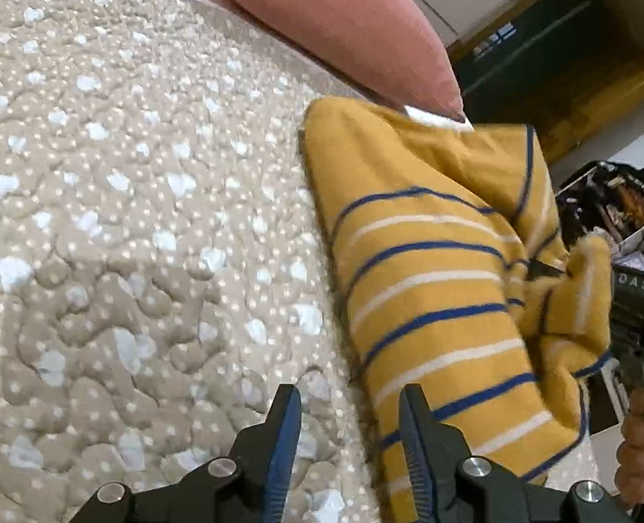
Is the pink pillow at (330, 5) more distant from the camera than 10 cm? (yes/no)

Yes.

Which one is farther, camera-wise: the point at (399, 358) or the beige dotted quilt at (78, 251)?

The point at (399, 358).

What's the depth of the small mustard-yellow sweater at (435, 288) in this frame (cm)?

Roughly 17.7 cm.

Looking at this photo, what's the depth of the point at (63, 371) (cm)?

Roughly 10.2 cm.

How far does the camera sit from the point at (160, 459) (cm)?

Roughly 10.7 cm.

Where along the depth axis is the point at (400, 66), counting from the camera (cm)?

Roughly 42.5 cm.

